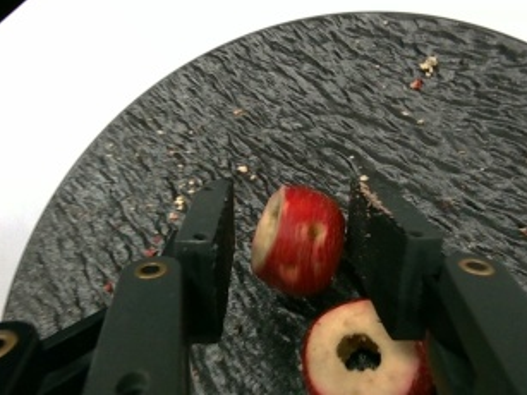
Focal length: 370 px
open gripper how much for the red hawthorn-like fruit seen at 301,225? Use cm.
2.2cm
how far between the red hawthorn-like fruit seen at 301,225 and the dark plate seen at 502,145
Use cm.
6.9cm
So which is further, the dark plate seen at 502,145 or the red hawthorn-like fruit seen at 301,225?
The dark plate
